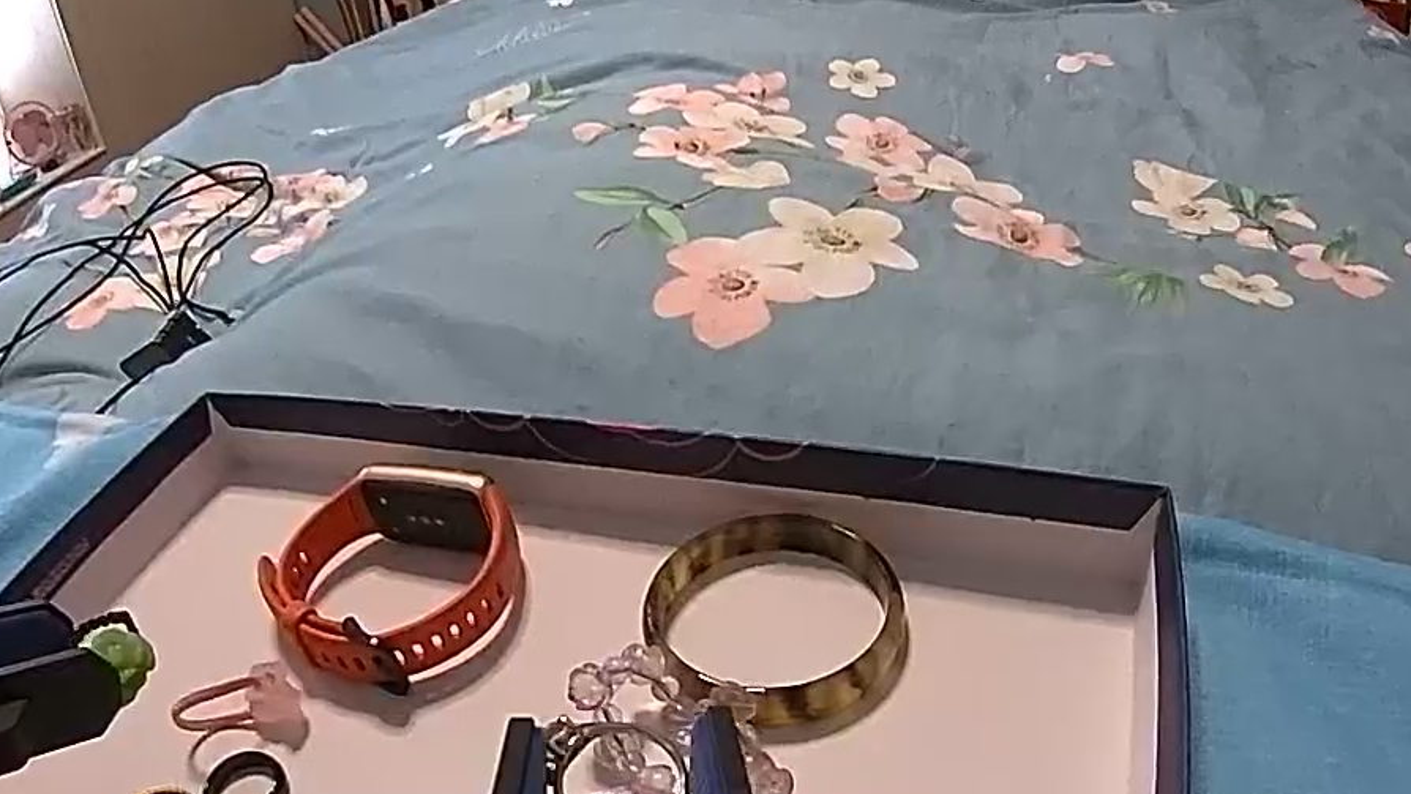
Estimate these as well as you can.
Q1. gripper aperture needed for the orange watch?
A1. 66 mm

Q2. Looking at this photo, what's the depth of the orange watch?
A2. 261 mm

